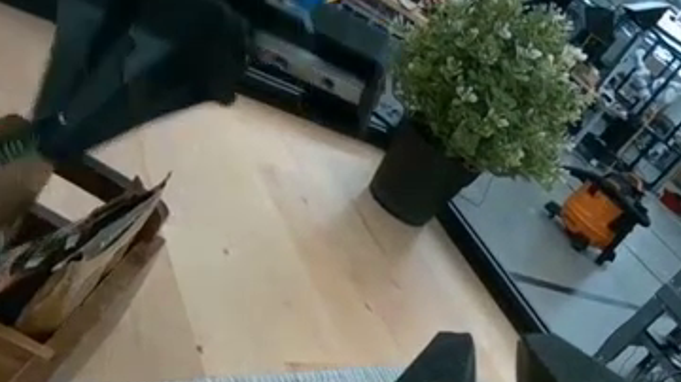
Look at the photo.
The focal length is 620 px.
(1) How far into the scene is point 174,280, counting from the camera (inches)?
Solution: It's 13.0 inches away.
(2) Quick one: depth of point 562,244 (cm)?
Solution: Maybe 373.2 centimetres.
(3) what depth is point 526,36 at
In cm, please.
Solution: It's about 46.1 centimetres away.
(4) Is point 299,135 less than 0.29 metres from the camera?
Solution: No
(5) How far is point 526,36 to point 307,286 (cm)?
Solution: That's roughly 25.1 centimetres.
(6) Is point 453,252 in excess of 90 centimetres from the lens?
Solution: No
